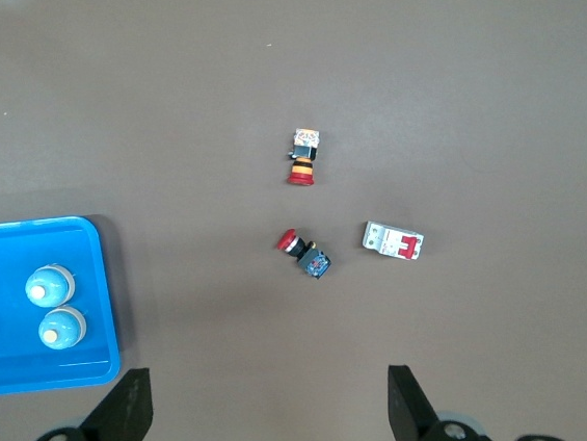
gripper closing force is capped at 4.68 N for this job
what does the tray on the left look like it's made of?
it looks like smooth, shiny plastic.
I want to know how far the spot at pixel (261, 87) is from the camera. In metres, please. Digits only.
0.588
Estimate the distance between the camera and the spot at (50, 284). In metres, please. Digits only.
0.588
Given 0.3 metres, is the spot at pixel (34, 325) nearer the camera than that?
no
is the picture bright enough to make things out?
yes, the lighting is fairly even and things are easy to see.
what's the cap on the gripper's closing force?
4.68 N
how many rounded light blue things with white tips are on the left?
there are two of them.
Is the tray at (24, 375) in excess of 0.3 metres from the lens?
yes
